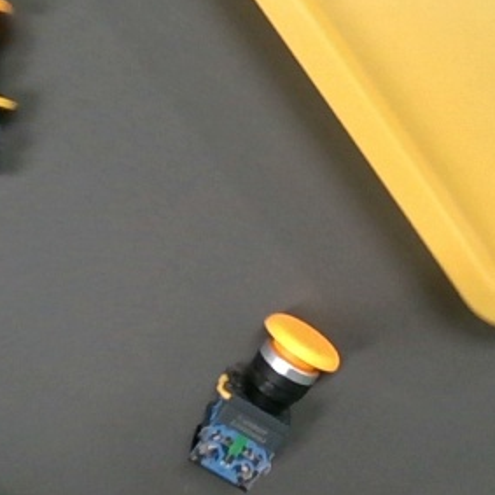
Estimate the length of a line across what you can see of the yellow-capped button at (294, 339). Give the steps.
Physical size ≈ 3.8 cm
Edge pixels: (265, 320), (336, 368)
Size in pixels = √((336 − 265)² + (368 − 320)²) = 86 px
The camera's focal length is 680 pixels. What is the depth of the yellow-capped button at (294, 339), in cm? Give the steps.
Distance = focal length × physical size / size in pixels = 680 × 3.8 / 86 = 30.0 cm
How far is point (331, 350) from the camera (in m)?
0.311
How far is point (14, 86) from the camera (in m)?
0.301
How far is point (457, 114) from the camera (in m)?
0.303
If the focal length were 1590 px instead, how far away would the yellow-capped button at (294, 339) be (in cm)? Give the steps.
Distance = focal length × physical size / size in pixels = 1590 × 3.8 / 86 = 70.3 cm
